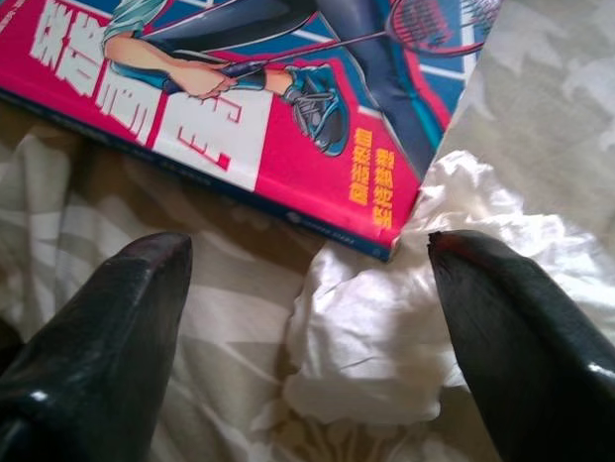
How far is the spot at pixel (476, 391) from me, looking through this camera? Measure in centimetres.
It's about 8.1 cm away.
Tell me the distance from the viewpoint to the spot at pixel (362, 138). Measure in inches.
The depth is 5.3 in.
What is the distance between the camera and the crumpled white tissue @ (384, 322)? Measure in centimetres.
Roughly 11.6 cm.
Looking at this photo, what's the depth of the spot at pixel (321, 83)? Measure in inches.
That's 5.7 in.
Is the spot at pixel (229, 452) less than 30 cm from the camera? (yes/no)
Yes
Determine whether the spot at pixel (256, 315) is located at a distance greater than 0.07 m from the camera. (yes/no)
Yes
